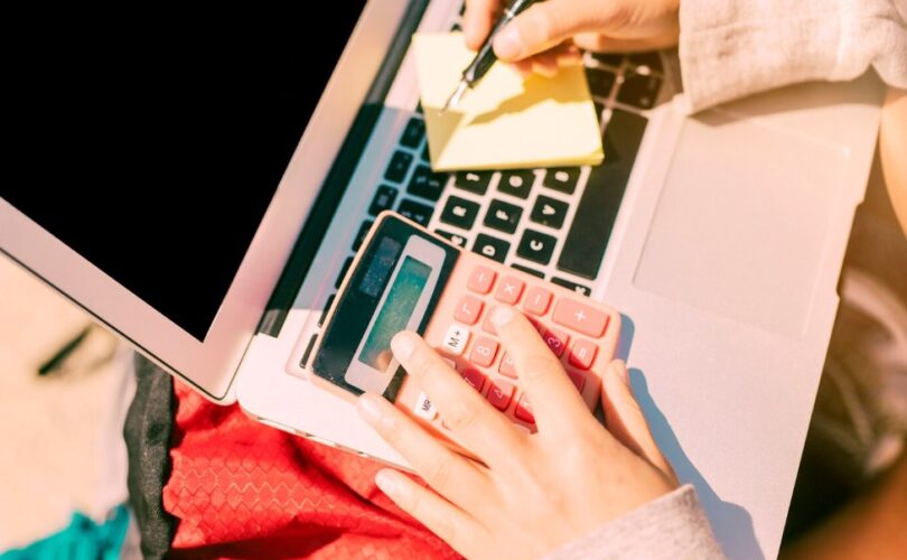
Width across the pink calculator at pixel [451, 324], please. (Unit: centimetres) 8.3
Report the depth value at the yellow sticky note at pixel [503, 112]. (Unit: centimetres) 45.1
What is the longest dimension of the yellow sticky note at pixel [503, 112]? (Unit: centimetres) 9.3
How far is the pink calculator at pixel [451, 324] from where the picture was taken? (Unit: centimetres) 40.8
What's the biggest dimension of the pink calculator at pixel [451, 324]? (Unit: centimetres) 12.8
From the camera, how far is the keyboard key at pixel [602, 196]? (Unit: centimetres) 43.7
